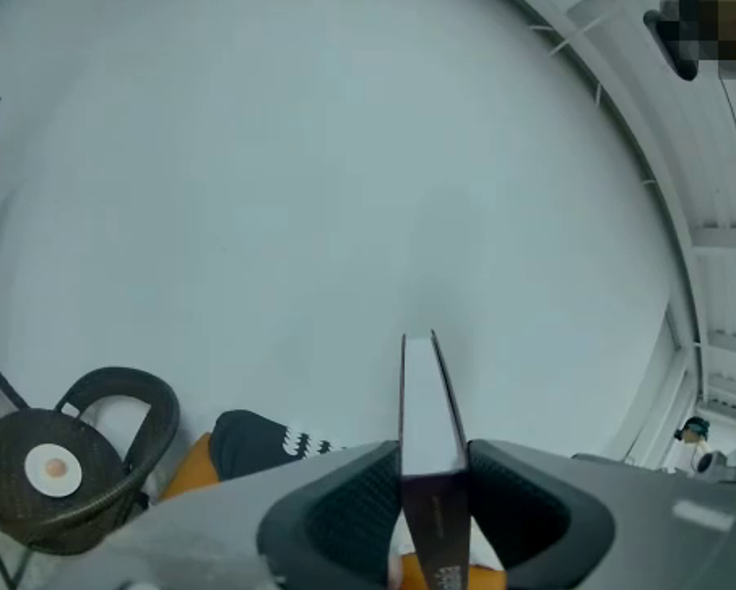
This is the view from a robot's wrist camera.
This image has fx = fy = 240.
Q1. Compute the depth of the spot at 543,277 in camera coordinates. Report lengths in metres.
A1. 0.78 metres, roughly.

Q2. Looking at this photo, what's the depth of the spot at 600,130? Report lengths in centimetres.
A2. Approximately 82 centimetres.

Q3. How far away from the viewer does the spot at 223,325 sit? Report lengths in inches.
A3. 24 inches.

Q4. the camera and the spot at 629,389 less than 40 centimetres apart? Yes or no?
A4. No.

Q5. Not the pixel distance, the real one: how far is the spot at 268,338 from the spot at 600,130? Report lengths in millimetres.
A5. About 1783 millimetres apart.

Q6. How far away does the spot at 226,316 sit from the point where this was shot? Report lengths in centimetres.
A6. Its depth is about 62 centimetres.

